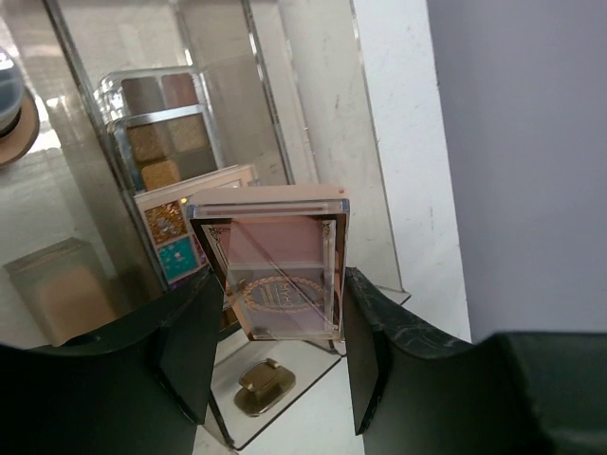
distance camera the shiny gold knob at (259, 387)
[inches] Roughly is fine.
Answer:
Somewhere near 9 inches.
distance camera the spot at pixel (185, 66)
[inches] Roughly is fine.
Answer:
Somewhere near 8 inches.
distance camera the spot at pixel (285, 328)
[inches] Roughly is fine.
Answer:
Somewhere near 6 inches.
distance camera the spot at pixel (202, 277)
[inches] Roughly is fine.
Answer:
Somewhere near 5 inches.
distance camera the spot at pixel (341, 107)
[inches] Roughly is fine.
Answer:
Somewhere near 12 inches.
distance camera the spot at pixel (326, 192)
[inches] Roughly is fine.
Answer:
Somewhere near 4 inches.
